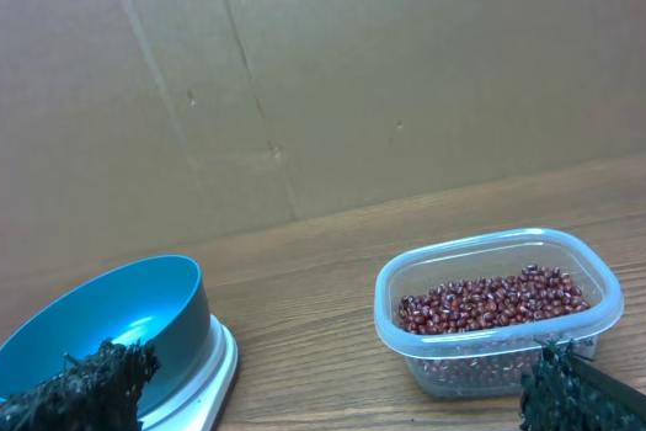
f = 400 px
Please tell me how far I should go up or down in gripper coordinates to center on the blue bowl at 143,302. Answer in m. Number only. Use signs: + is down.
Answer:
0.172
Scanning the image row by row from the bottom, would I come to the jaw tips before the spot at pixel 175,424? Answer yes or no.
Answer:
No.
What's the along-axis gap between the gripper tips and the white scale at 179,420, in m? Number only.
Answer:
0.143
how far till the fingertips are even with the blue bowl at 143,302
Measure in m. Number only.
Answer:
0.259
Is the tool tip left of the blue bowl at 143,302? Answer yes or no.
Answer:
No.
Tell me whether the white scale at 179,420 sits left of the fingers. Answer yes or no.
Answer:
Yes.
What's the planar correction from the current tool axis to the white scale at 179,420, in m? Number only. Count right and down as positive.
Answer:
-0.127, 0.198
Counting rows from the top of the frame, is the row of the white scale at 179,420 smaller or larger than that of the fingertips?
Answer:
Larger.
